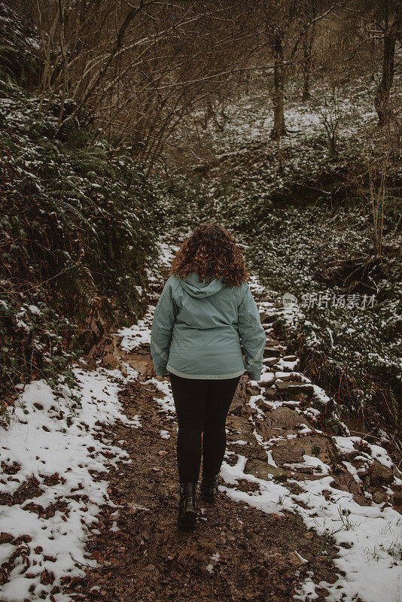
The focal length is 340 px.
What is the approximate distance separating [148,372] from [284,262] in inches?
206

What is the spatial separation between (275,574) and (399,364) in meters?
4.11

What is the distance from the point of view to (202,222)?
1123 centimetres

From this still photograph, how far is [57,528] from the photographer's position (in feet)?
7.07

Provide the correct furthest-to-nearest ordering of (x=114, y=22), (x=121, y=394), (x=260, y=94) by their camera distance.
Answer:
(x=260, y=94), (x=114, y=22), (x=121, y=394)

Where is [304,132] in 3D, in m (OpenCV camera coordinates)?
(4.17, -6.81, 13.76)

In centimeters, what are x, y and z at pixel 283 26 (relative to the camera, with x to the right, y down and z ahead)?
(202, -671, 836)

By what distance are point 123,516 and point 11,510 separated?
2.56ft

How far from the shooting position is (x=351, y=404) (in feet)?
15.5

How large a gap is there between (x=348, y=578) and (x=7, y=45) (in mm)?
8641

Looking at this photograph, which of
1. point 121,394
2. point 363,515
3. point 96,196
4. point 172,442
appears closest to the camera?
point 363,515

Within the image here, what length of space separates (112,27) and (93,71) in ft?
3.36

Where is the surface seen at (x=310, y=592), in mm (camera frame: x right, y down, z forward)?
(647, 1724, 2020)

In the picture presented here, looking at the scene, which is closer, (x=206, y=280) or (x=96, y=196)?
(x=206, y=280)

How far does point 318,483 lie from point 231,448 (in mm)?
905

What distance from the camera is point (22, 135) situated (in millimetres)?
4895

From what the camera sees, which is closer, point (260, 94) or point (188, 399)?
point (188, 399)

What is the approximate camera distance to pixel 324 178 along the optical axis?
1073 centimetres

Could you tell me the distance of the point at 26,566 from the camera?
1.82 m

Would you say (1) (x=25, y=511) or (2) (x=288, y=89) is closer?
(1) (x=25, y=511)

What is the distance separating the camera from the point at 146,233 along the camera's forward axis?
291 inches

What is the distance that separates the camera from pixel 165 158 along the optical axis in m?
12.6

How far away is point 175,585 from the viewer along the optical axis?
79.7 inches
